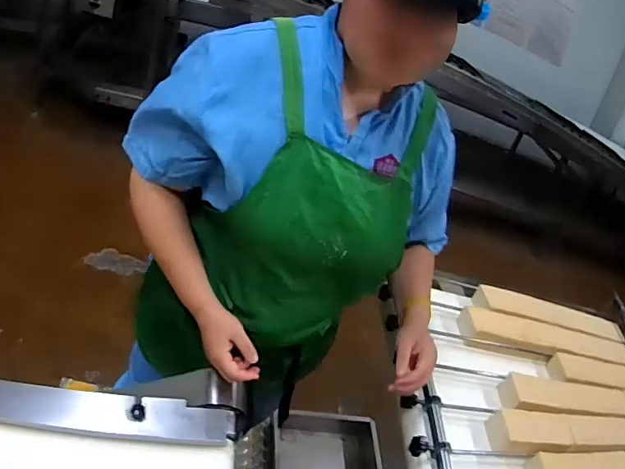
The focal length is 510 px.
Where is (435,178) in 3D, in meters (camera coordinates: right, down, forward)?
(0.205, -0.089, 0.813)

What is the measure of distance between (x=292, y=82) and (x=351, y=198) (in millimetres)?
182

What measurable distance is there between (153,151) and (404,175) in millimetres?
383

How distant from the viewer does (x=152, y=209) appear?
737 mm

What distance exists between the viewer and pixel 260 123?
653 mm

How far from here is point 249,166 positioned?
0.661 m

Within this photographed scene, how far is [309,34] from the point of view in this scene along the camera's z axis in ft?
2.235

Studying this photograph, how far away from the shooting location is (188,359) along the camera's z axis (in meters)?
0.882

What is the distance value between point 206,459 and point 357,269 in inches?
14.34

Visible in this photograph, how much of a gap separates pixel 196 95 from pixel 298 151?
0.156 metres

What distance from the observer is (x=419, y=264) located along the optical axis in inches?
35.74

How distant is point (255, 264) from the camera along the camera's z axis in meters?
0.748

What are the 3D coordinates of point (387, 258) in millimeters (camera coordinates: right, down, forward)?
(122, 38, 800)

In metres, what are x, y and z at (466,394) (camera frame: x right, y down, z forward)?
(0.341, 0.324, 0.995)

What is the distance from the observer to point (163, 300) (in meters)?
0.887

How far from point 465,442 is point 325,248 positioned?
484 millimetres

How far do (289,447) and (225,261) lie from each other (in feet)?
4.256

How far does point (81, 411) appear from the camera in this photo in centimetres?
67.8
